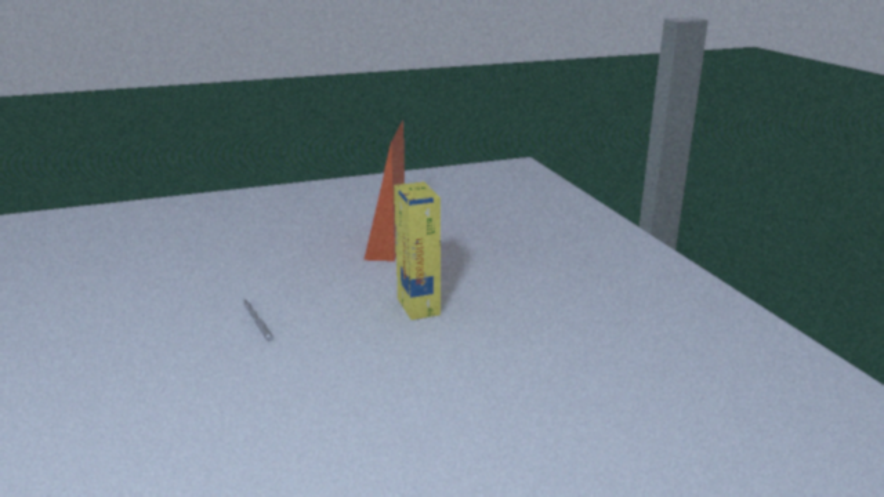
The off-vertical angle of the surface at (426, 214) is 0 degrees.
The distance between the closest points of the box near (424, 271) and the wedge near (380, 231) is 8 cm.
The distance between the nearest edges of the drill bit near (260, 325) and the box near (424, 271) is 11 cm.
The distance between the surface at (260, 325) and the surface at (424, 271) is 14 cm.
